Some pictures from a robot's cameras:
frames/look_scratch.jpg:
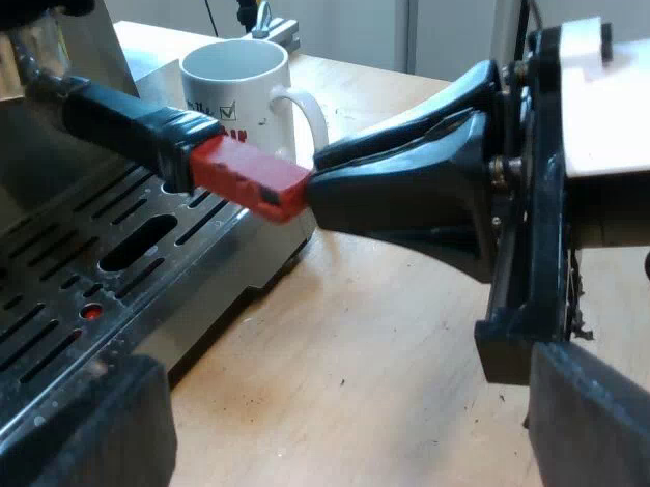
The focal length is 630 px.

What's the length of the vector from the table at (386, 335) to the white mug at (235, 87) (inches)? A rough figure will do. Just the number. 8
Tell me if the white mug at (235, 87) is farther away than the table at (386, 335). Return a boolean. true
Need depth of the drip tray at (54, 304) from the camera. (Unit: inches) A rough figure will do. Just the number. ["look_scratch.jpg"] 13
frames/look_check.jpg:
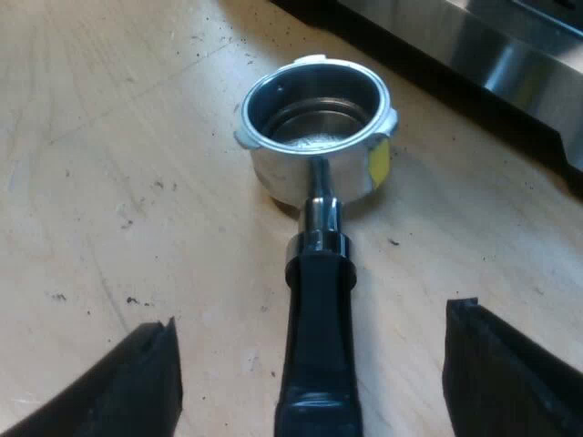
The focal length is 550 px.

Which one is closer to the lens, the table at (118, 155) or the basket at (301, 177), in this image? basket
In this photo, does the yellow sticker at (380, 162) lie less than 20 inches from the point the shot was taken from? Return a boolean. true
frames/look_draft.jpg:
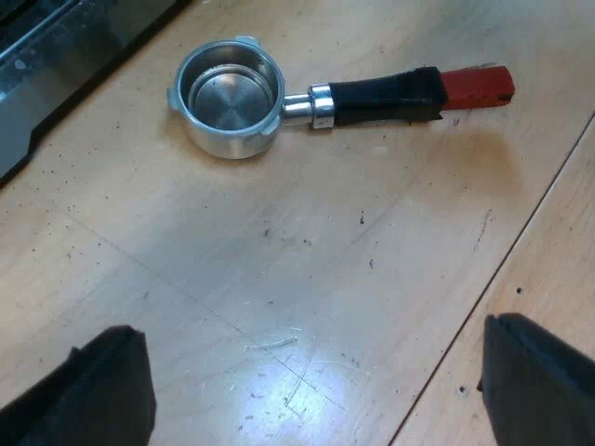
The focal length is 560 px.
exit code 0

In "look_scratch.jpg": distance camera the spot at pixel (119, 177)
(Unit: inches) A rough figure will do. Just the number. 16
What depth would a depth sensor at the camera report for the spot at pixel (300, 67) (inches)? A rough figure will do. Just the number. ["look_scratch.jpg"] 27
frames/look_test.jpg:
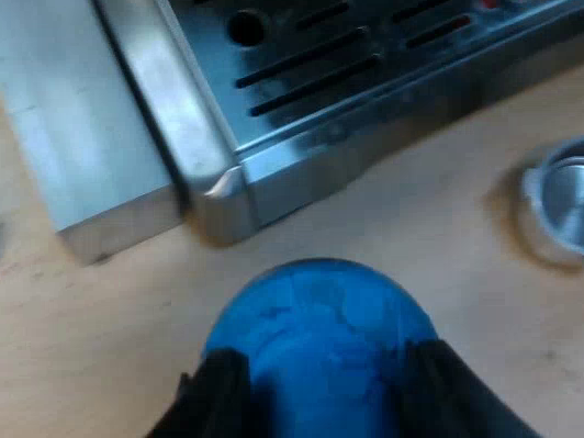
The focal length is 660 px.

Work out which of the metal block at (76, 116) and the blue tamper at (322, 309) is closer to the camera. blue tamper
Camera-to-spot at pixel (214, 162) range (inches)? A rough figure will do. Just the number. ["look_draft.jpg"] 13
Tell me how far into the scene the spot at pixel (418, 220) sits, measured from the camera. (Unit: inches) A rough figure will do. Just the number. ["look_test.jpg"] 14
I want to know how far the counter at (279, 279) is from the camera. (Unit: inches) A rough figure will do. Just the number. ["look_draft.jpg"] 12
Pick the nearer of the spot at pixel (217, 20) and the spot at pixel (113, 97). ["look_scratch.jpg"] spot at pixel (113, 97)
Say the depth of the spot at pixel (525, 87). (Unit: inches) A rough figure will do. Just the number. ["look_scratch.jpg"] 8
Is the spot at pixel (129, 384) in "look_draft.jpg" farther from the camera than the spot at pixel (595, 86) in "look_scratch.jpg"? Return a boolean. false
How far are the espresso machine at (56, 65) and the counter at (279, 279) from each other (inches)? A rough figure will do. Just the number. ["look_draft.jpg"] 6
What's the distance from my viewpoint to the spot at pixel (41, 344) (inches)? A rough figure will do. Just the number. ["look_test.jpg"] 12
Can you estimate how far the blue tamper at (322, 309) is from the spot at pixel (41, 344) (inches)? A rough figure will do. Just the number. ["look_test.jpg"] 9
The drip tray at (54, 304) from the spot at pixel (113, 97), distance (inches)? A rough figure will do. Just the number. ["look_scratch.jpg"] 4
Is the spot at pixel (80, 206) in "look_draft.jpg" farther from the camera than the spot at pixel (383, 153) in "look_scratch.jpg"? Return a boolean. true
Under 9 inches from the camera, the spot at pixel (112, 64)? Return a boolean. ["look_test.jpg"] false
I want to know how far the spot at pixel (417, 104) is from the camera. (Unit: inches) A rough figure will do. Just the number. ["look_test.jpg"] 12
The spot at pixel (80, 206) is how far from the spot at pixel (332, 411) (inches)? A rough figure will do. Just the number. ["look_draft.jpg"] 7
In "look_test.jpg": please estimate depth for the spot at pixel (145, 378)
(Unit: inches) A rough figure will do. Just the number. 12
